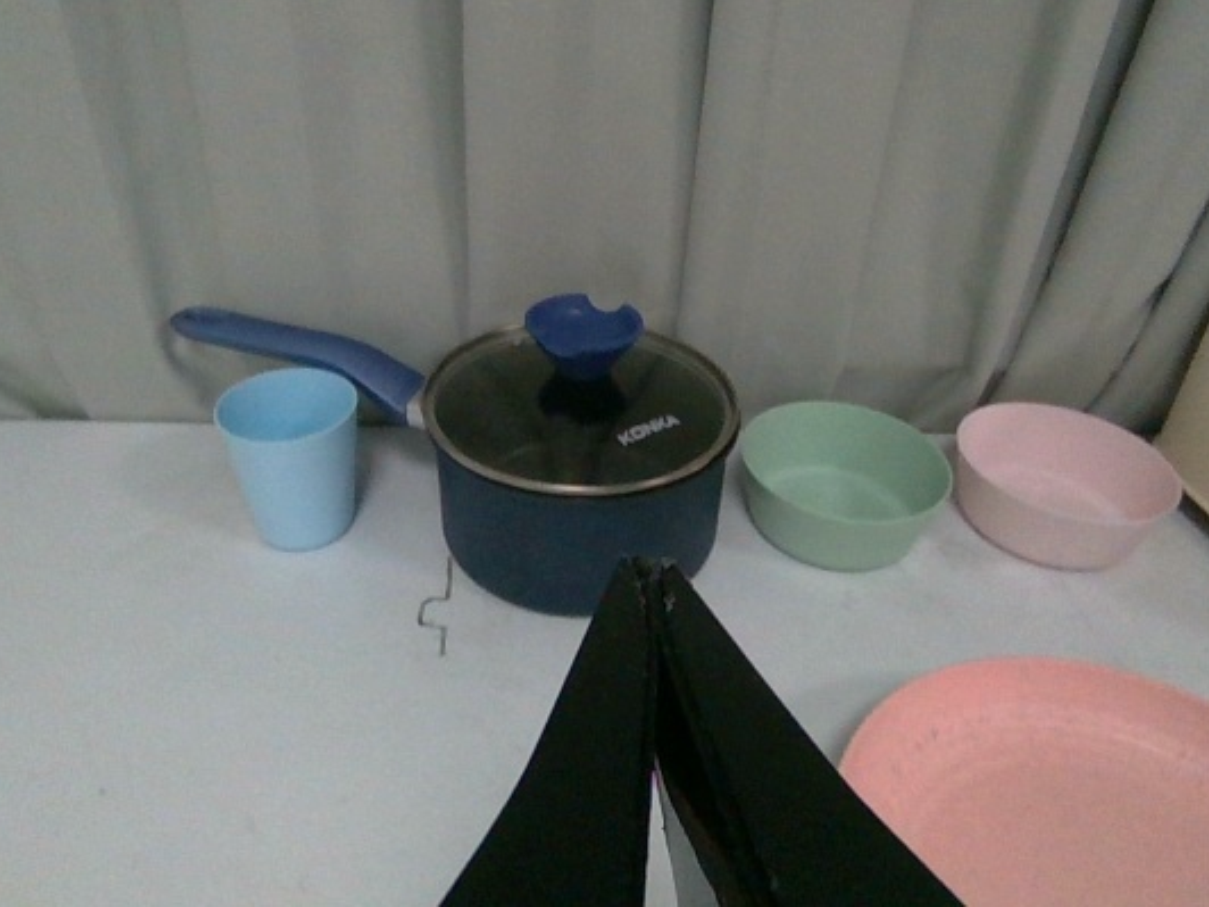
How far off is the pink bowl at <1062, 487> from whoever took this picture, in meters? approx. 0.568 meters
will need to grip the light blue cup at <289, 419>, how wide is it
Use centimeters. approx. 6.3 centimeters
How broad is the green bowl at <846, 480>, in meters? approx. 0.115 meters
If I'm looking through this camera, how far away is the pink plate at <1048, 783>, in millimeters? approx. 377 millimeters
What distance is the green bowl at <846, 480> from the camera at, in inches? approx. 22.4 inches
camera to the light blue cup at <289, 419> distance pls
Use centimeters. approx. 52.2 centimeters
